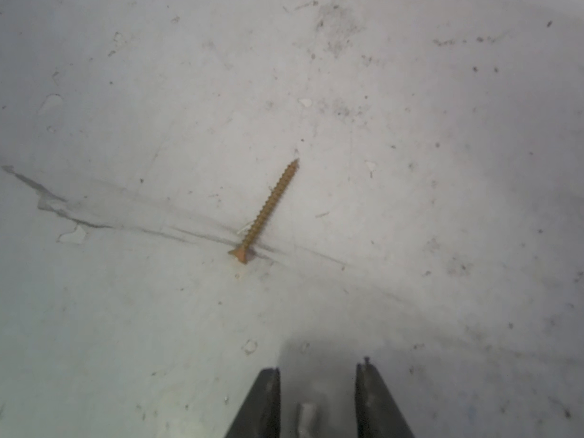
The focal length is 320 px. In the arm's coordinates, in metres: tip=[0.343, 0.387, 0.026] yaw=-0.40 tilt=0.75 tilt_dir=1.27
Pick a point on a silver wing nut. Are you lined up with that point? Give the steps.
Silver wing nut: at (305, 433)
Spot straight below the gripper: (312, 377)
Offset right in the picture ≈ -0.003 m
Offset up in the picture ≈ -0.014 m
Picture right, in the arm's axes = (cos(yaw), sin(yaw)) = (cos(-0.40), sin(-0.40)) = (0.921, -0.389)
Picture up, in the arm's axes = (-sin(yaw), cos(yaw)) = (0.389, 0.921)
Move = offset right * picture right + offset up * picture up = -0.003 * (0.921, -0.389) + (-0.014) * (0.389, 0.921) = (-0.008, -0.012) m
Target = tip + move = (0.343, 0.387) + (-0.008, -0.012) = (0.335, 0.375) m
Distance to move = sqrt((-0.008)^2 + (-0.012)^2) = 0.014 m
Lined up (within 0.02 m)? 0.014 < 0.02, so yes
